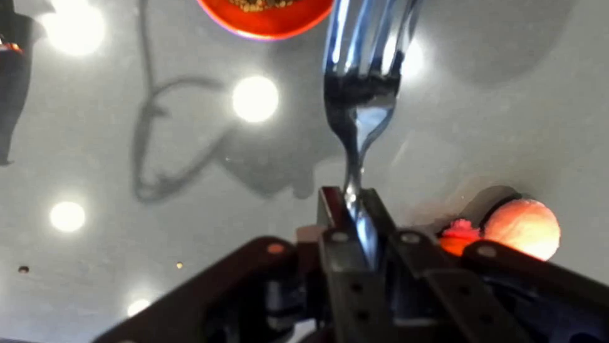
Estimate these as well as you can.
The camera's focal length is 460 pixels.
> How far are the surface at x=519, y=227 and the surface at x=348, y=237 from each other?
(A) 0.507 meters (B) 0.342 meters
A
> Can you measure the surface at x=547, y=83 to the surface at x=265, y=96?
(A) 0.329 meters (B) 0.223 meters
A
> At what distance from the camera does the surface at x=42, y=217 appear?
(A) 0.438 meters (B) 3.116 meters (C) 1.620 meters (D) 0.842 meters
A
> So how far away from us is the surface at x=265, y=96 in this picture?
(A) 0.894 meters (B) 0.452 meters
B
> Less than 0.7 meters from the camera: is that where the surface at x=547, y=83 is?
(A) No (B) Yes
B
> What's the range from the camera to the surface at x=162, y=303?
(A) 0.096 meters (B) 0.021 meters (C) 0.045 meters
A
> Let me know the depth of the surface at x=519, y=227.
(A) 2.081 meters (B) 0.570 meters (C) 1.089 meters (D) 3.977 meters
B
